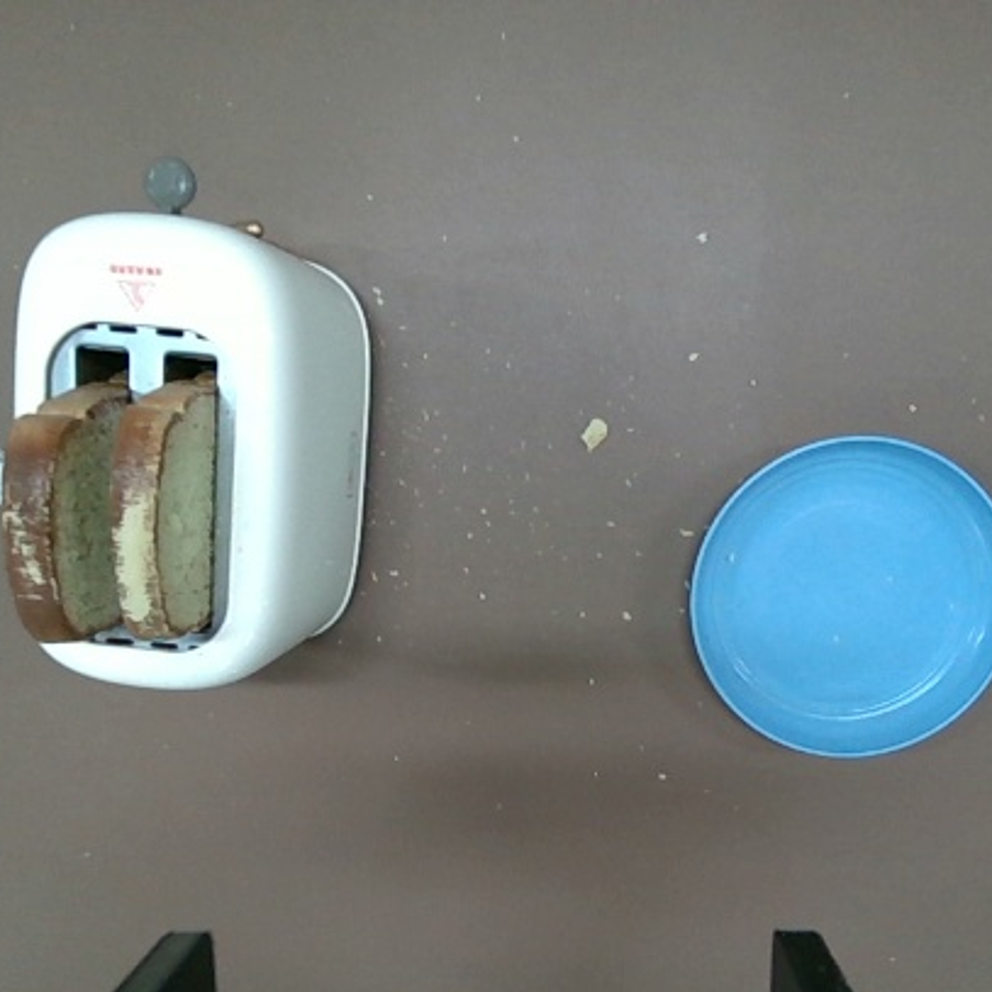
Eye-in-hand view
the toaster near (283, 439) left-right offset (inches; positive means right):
-4.6
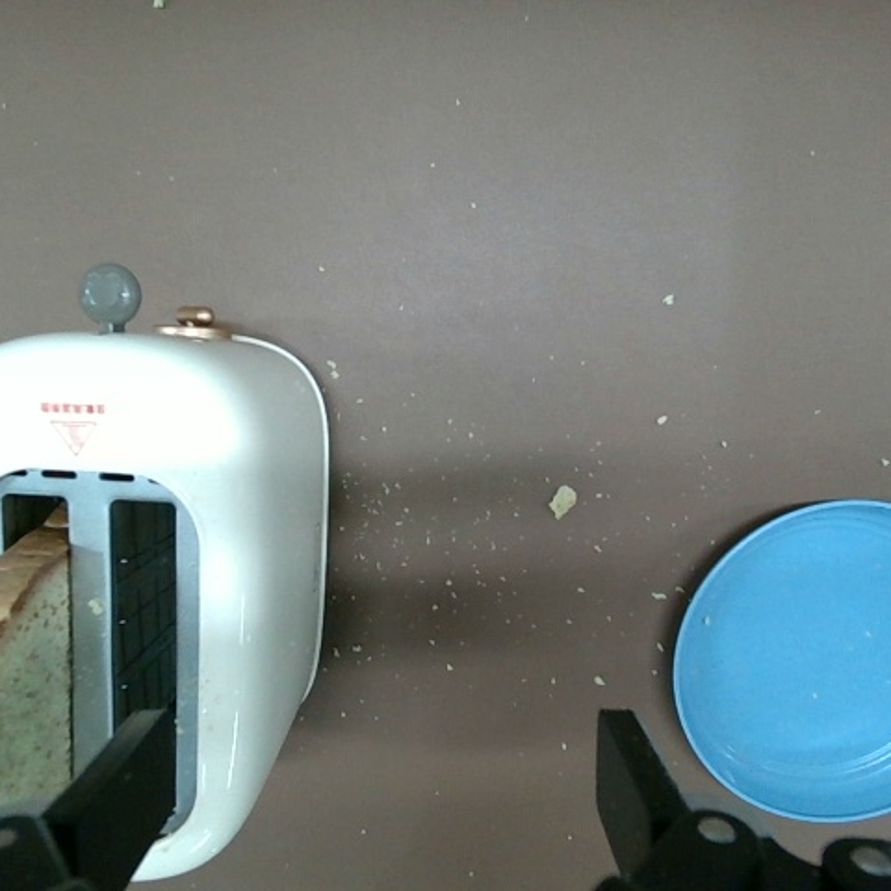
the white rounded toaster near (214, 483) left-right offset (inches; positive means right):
-2.8
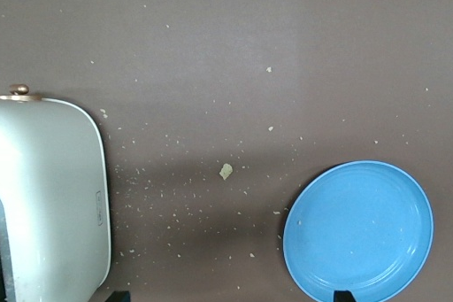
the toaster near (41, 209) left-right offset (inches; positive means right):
-5.9
